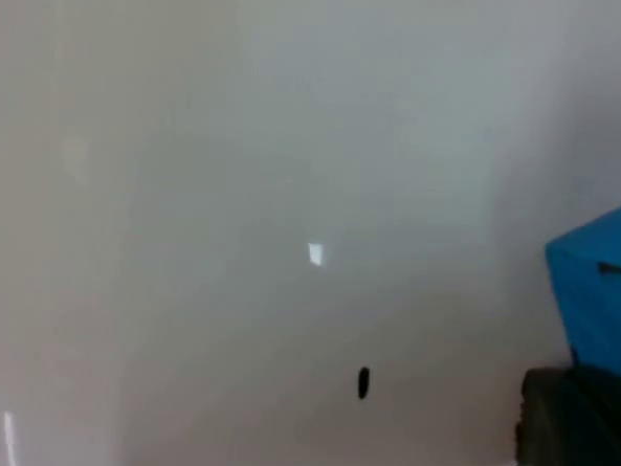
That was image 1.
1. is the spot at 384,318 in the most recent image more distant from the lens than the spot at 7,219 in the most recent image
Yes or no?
Yes.
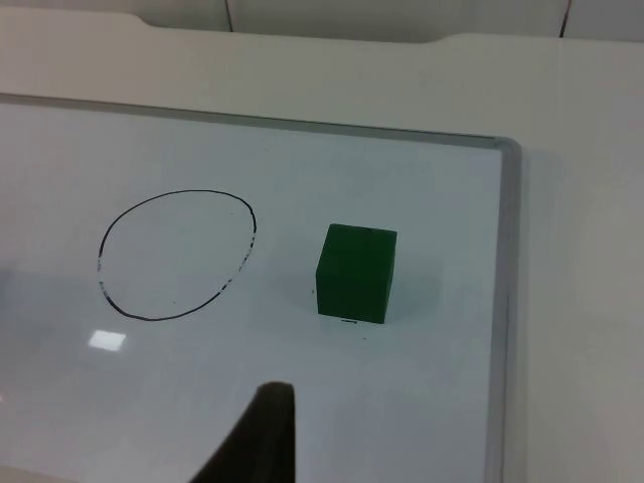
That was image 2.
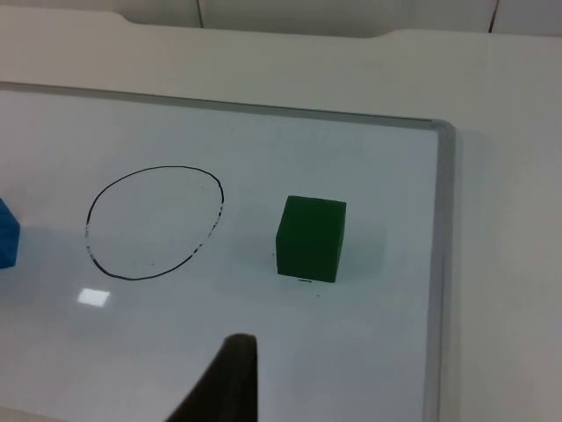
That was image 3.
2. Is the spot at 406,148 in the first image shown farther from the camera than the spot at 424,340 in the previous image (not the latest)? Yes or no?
No.
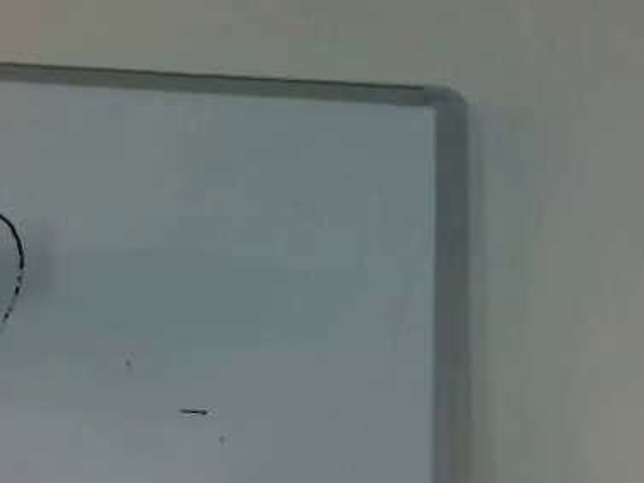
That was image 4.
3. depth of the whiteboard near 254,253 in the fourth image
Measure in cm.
Around 49.8 centimeters.
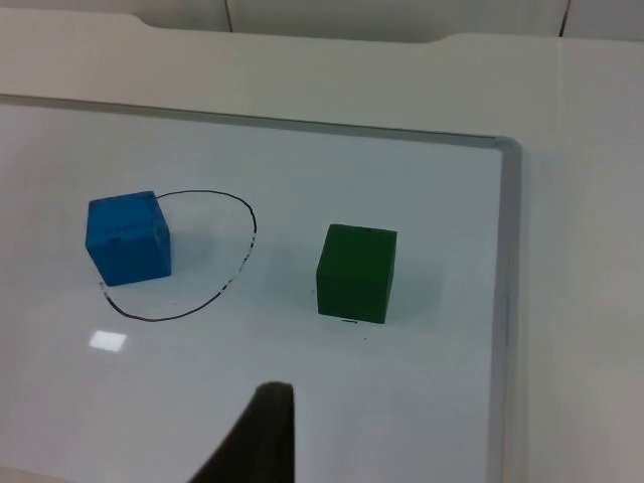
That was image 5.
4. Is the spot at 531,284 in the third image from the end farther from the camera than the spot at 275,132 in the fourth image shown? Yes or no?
No.
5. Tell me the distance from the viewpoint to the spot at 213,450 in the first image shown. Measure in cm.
Around 11.0 centimeters.
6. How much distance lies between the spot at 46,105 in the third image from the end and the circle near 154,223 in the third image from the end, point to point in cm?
Around 24.4 centimeters.
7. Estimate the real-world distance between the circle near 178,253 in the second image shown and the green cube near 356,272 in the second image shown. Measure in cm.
Around 16.7 centimeters.
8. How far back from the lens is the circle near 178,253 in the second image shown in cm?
Around 49.9 centimeters.
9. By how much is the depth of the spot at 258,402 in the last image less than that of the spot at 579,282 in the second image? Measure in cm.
35.4 centimeters.
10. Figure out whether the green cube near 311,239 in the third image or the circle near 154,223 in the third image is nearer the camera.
The green cube.
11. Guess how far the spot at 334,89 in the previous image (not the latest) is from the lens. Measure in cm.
Around 58.6 centimeters.
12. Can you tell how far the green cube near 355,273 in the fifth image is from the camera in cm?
Around 40.8 centimeters.
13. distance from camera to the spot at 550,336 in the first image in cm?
Around 12.9 centimeters.
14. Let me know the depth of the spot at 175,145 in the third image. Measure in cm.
Around 57.0 centimeters.
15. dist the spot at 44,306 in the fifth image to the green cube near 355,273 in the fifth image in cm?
Around 24.3 centimeters.
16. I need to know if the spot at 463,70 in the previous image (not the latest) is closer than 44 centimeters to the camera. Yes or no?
No.
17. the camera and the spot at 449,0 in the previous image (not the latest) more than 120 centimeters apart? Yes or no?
No.
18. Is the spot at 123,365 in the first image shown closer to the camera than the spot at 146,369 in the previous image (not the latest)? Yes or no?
Yes.
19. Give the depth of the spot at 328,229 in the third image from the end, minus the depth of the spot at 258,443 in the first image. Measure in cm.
30.1 centimeters.
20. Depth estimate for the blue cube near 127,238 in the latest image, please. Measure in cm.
Around 44.3 centimeters.
